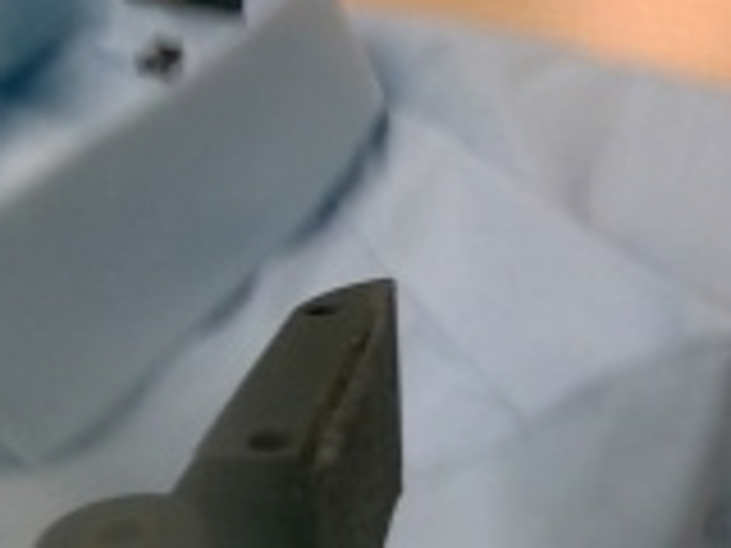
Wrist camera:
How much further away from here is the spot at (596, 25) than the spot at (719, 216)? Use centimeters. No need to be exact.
7 centimetres

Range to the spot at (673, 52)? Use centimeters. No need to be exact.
24 centimetres

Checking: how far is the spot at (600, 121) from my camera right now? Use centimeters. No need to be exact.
23 centimetres

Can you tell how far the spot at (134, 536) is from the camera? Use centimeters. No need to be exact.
7 centimetres

